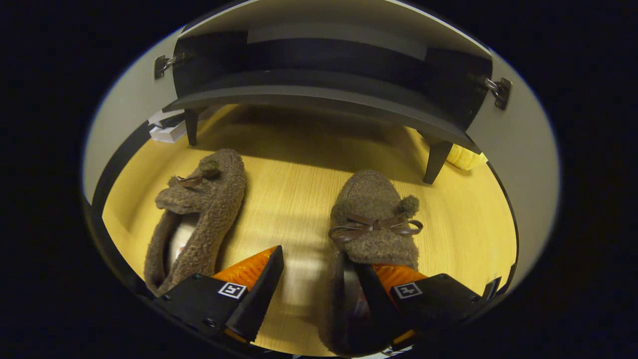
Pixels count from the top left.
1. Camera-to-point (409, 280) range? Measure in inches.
Point (409, 280) sits about 2.8 in away.
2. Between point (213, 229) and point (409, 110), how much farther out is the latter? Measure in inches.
Around 1.3 in deeper.
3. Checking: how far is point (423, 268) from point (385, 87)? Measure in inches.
Approximately 13.1 in.
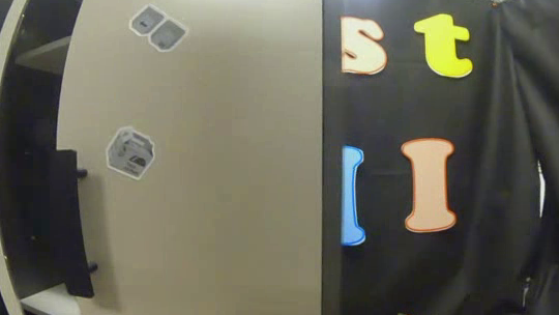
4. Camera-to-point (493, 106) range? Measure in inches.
Point (493, 106) sits about 32.8 in away.
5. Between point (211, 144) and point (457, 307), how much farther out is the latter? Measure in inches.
Around 20.8 in deeper.
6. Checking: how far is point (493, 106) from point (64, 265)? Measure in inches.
Approximately 41.8 in.
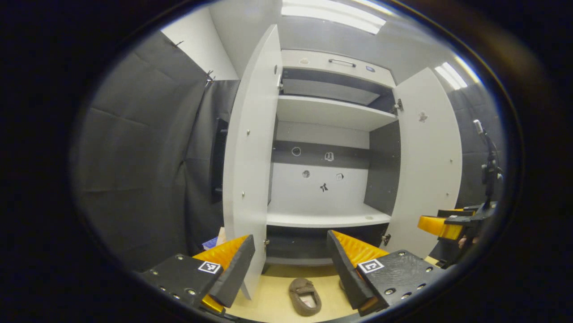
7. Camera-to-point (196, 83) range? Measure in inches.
Point (196, 83) sits about 32.5 in away.
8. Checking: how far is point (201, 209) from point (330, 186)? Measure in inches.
Approximately 33.0 in.
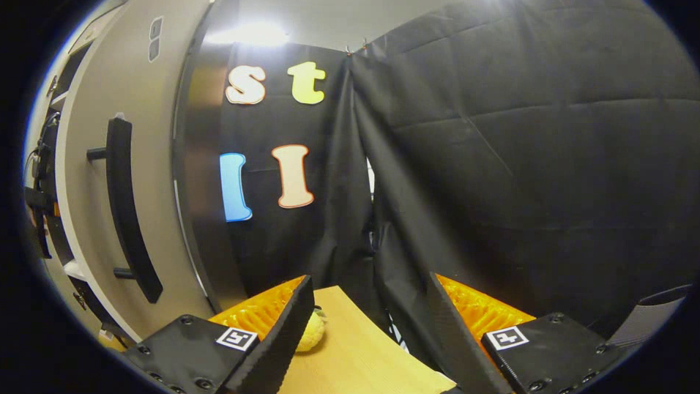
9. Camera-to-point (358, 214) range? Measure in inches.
Point (358, 214) sits about 41.6 in away.
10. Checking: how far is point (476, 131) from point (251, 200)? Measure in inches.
Approximately 33.0 in.
